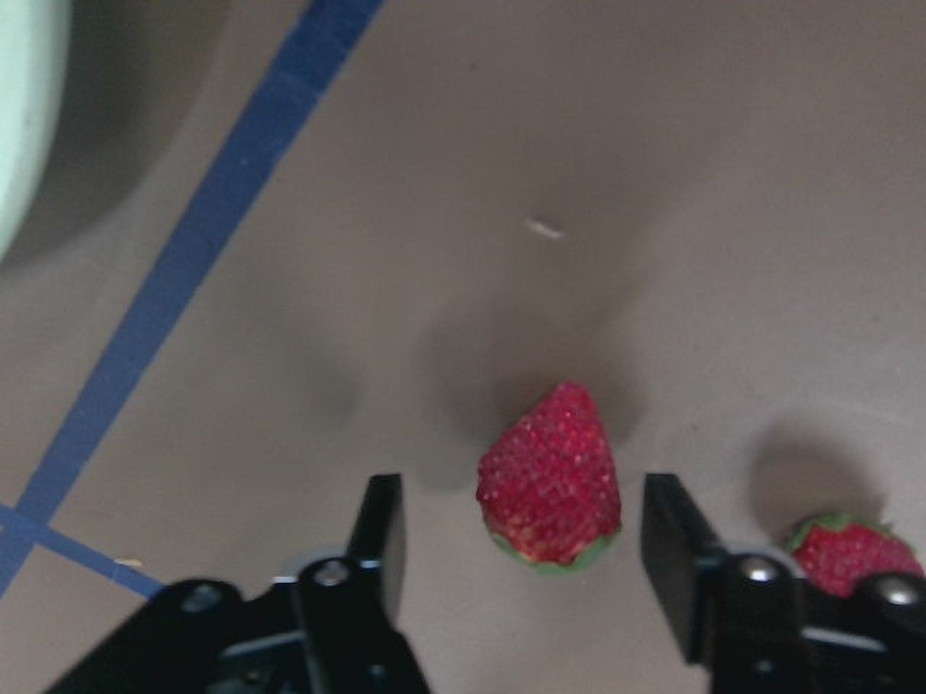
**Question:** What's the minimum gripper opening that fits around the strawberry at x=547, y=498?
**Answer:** 2.8 cm

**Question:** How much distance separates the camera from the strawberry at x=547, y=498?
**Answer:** 13.3 cm

